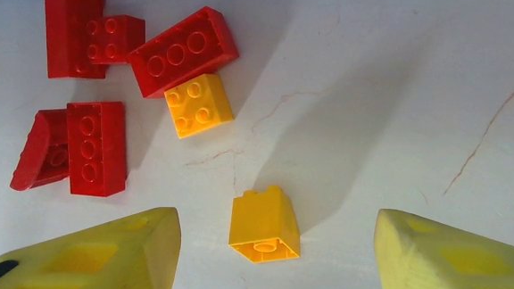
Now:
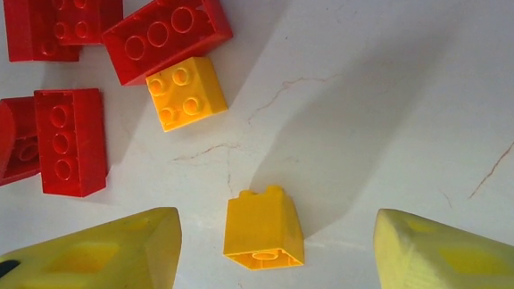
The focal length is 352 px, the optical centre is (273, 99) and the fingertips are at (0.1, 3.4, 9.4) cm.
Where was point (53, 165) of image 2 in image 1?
[80, 168]
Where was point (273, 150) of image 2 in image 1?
[273, 155]
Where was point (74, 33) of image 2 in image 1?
[104, 54]
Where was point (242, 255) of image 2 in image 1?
[244, 245]
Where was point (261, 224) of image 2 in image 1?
[262, 219]
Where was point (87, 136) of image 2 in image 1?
[111, 143]
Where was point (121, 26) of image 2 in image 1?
[145, 48]
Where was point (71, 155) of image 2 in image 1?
[97, 160]
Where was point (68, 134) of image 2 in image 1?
[94, 141]
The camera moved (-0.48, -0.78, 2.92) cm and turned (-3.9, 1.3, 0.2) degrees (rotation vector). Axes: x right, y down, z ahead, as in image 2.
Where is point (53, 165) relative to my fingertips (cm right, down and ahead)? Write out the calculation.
In image 1: (80, 168)
Lens distortion: small
With the camera's turn undone = (80, 168) rotated by (3.9, -1.3, -0.2) degrees = (72, 145)
Disparity in y = 145 - 165 = -20 px
Pixels from centre = 145 - 99 = 46 px
Depth = (focal length · move down - pixels from centre · move ahead) / disparity = (352 · (-0.78) - 46 · 2.92) / (-20) = (-274.56 - 134.32) / (-20) = -408.88 / (-20) = 20.4 cm
Right of the camera ≈ -12.9 cm
Down from the camera ≈ 3.8 cm
Offset = (right, down, depth) - fingertips = (-12.9, 3.8, 20.4) - (0.1, 3.4, 9.4) = (-13.0, 0.4, 11.0) cm
Between the fingers? no
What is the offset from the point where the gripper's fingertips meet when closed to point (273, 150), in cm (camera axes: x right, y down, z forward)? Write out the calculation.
In image 1: (273, 155)
Lens distortion: small
With the camera's turn undone = (273, 155) rotated by (3.9, -1.3, -0.2) degrees = (265, 131)
Disparity in y = 131 - 150 = -19 px
Pixels from centre = 131 - 99 = 32 px
Depth = (focal length · move down - pixels from centre · move ahead) / disparity = (352 · (-0.78) - 32 · 2.92) / (-19) = (-274.56 - 93.44) / (-19) = -368 / (-19) = 19.4 cm
Right of the camera = (x - centre x) · depth / focal length = (273 - 273) · 19.4 / 352 = 0.0 cm
Down from the camera = (y - centre y) · depth / focal length = (150 - 99) · 19.4 / 352 = 2.8 cm
Offset = (right, down, depth) - fingertips = (0.0, 2.8, 19.4) - (0.1, 3.4, 9.4) = (-0.1, -0.6, 10.0) cm
Between the fingers? no
